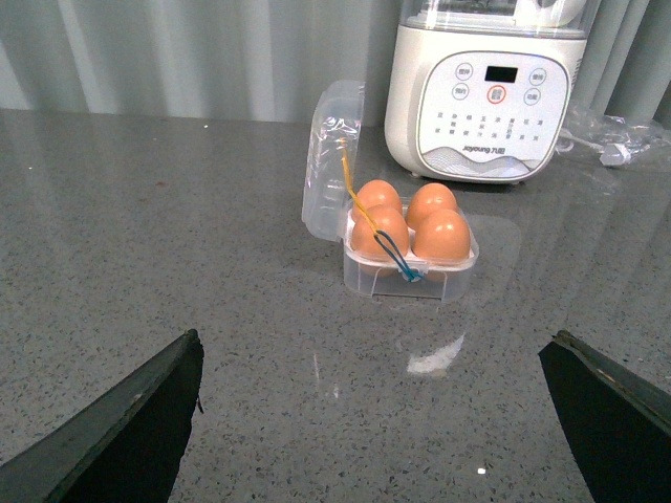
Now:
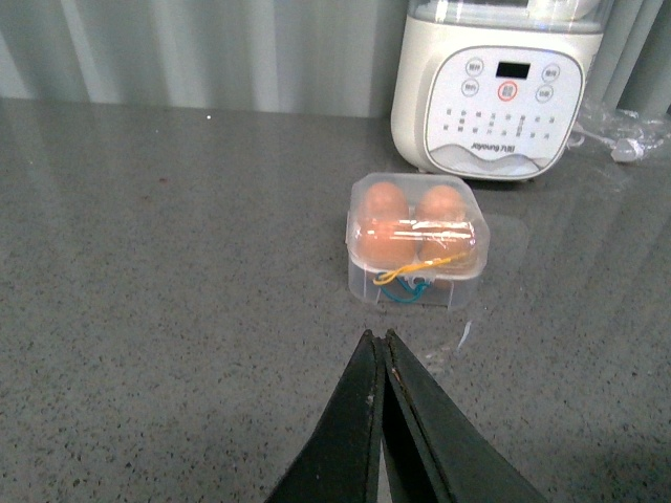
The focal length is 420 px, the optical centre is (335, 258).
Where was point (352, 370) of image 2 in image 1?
on the gripper
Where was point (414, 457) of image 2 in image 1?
on the gripper
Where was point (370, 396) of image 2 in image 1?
on the gripper
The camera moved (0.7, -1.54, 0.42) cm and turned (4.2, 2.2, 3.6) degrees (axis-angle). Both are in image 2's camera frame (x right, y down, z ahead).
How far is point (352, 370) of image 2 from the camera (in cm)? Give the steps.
Match in image 1: it moves with the camera, so can't triangulate
Depth by eye ~ 8.3 cm
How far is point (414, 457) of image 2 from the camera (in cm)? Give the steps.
Match in image 1: it moves with the camera, so can't triangulate
Depth by eye ~ 6.7 cm
